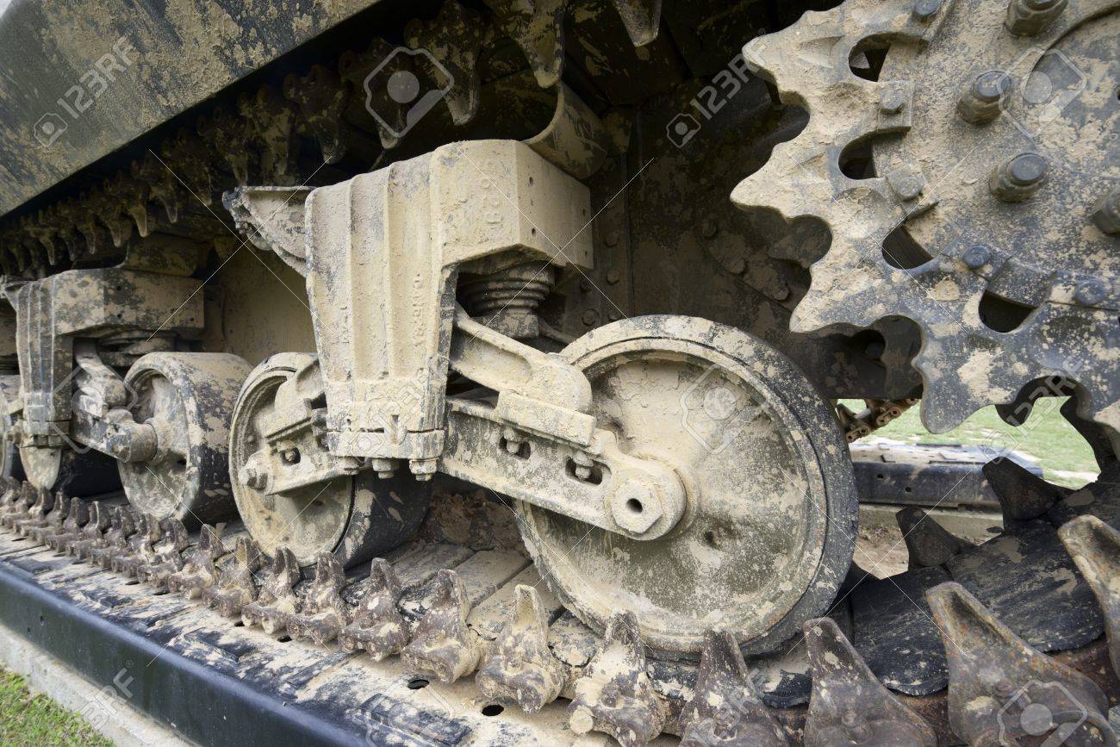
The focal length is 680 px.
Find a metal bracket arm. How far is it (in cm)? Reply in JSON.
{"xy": [560, 474], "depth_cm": 100.2}
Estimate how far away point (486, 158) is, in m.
1.004
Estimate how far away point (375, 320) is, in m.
1.103
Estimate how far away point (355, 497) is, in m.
1.342
